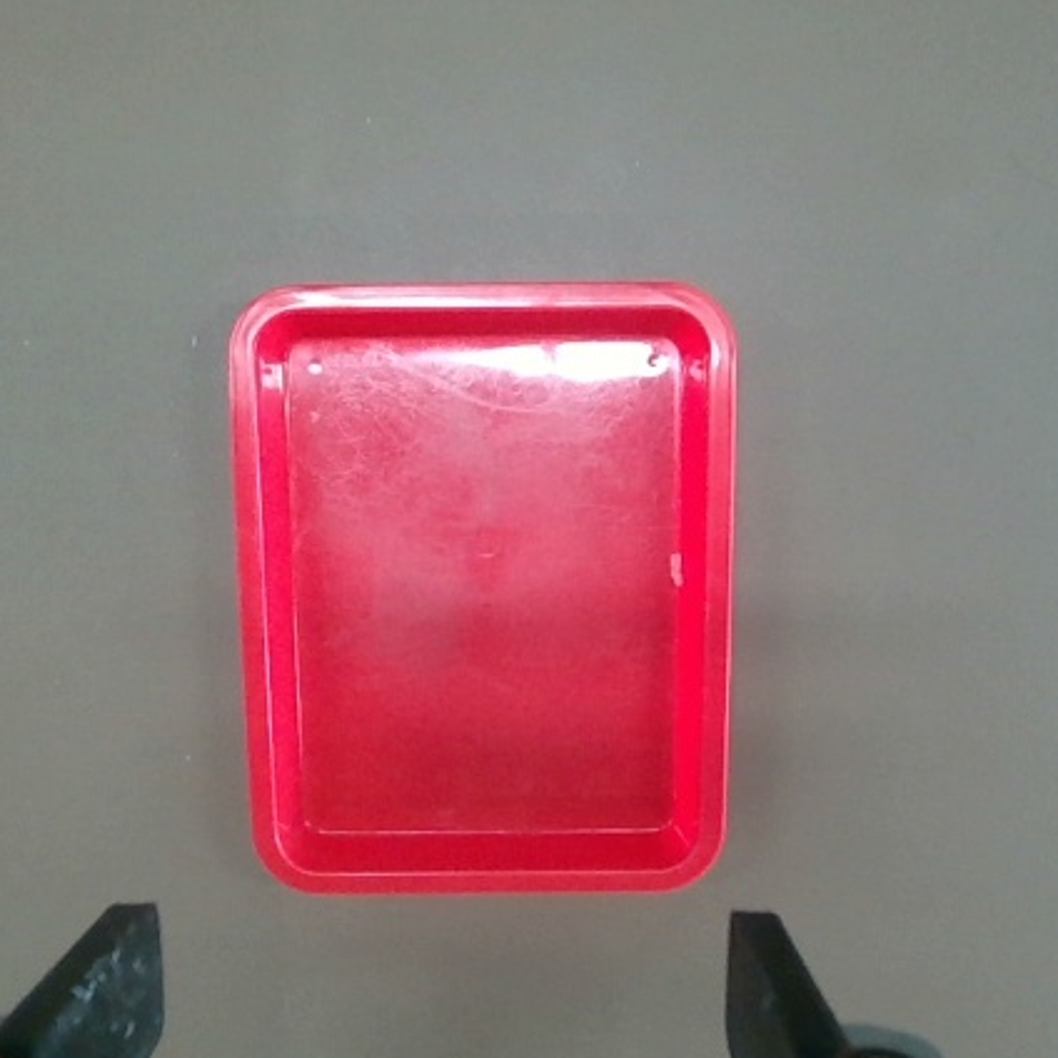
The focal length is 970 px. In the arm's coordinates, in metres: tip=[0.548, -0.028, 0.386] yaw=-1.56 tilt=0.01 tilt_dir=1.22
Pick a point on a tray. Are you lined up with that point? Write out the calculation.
Tray: pixel (482, 590)
Where the gripper would land: (498, 608)
Offset right in the image ≈ -0.009 m
Offset up in the image ≈ 0.011 m
Image right, in the arm's axes = (cos(yaw), sin(yaw)) = (cos(-1.56), sin(-1.56)) = (0.011, -1.000)
Image up, in the arm's axes = (-sin(yaw), cos(yaw)) = (1.000, 0.011)
Move = offset right × image right + offset up × image up = -0.009 × (0.011, -1.000) + 0.011 × (1.000, 0.011) = (0.011, 0.009) m
New position = tip + move = (0.548, -0.028) + (0.011, 0.009) = (0.559, -0.019) m
Length of the move = √(0.011² + 0.009²) = 0.014 m
Lined up (within 0.02 m)? 0.014 < 0.02, so yes
